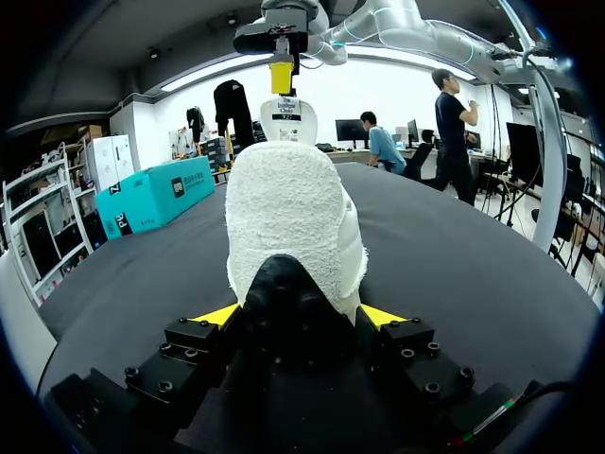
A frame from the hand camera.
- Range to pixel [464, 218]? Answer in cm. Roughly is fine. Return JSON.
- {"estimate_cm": 24}
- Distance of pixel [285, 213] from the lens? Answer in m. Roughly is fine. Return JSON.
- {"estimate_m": 0.08}
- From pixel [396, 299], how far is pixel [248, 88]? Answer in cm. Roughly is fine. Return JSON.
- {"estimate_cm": 358}
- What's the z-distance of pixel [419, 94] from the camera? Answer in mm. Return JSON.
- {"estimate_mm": 2551}
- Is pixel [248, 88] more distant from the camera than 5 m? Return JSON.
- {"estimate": false}
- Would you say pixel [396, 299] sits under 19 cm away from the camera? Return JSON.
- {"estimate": true}
